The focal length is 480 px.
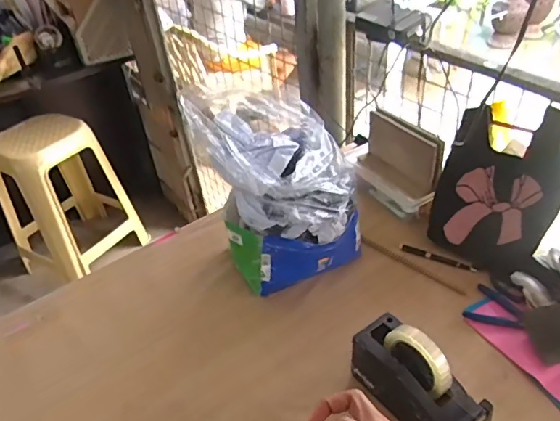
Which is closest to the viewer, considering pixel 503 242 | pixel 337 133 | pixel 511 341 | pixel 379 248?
pixel 511 341

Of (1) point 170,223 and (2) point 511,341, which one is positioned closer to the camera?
(2) point 511,341

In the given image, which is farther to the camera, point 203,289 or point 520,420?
point 203,289

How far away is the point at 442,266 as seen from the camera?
0.899 m

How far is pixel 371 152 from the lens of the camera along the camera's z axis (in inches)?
43.05

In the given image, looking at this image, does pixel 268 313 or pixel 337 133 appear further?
pixel 337 133

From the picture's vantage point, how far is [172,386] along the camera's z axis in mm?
753

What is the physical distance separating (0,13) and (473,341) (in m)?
2.450

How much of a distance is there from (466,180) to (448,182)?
3.5cm

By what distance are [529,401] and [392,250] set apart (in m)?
0.380

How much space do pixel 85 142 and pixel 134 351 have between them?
5.285 feet

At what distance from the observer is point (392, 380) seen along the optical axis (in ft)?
2.043

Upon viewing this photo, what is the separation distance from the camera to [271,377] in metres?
0.748

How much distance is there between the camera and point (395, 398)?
62.3 cm

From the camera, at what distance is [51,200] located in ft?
6.875

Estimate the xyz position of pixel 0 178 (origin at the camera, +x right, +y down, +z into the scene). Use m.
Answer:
(-1.180, -0.127, 2.210)

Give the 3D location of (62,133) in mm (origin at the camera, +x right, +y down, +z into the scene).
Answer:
(-905, -319, 2170)

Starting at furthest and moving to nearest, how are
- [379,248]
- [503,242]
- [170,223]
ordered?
1. [170,223]
2. [379,248]
3. [503,242]

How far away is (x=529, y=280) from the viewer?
0.796 m

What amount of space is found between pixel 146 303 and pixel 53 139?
60.73 inches

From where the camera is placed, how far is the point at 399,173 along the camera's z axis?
3.414 feet

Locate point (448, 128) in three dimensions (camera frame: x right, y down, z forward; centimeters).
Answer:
(38.0, -18.5, 105.6)

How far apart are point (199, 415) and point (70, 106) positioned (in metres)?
2.191
